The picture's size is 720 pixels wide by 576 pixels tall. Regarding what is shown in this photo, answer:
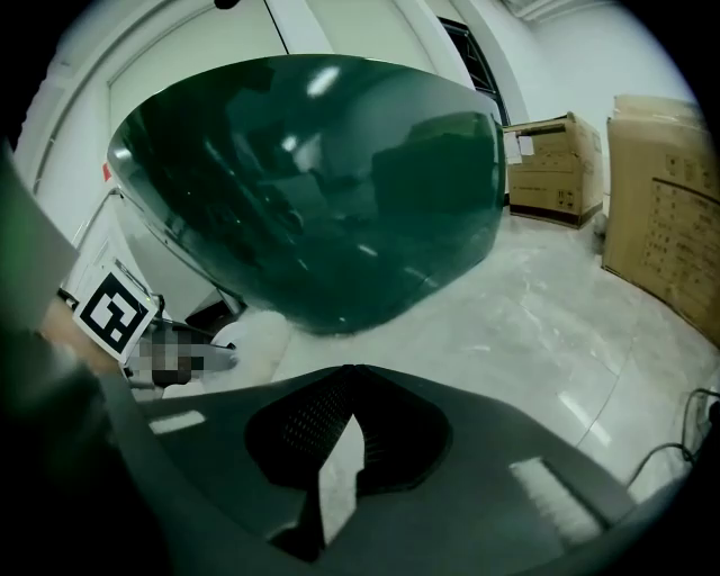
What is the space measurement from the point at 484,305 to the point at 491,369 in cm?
17.9

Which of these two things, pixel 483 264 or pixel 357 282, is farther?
pixel 483 264

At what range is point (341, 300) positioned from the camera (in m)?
0.367

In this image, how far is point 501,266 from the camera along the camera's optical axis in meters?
0.463

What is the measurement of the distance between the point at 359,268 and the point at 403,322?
19.6cm

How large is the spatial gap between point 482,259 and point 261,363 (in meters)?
0.687

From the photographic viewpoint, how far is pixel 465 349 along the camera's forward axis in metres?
0.295

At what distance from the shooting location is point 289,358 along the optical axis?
1.432ft

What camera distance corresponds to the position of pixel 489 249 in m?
0.523

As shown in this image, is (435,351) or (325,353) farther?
(325,353)

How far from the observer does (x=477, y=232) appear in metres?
0.423

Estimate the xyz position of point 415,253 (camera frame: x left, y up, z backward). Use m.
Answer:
(-0.123, 0.067, -0.360)

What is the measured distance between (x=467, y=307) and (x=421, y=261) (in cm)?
16.9

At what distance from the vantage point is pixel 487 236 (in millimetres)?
467

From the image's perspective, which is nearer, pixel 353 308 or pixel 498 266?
pixel 353 308

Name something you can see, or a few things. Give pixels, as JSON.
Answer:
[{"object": "tub", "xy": [326, 191]}]

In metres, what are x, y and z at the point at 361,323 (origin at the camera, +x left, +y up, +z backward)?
(-0.005, -0.100, -0.422)

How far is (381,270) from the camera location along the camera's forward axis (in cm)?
34.9
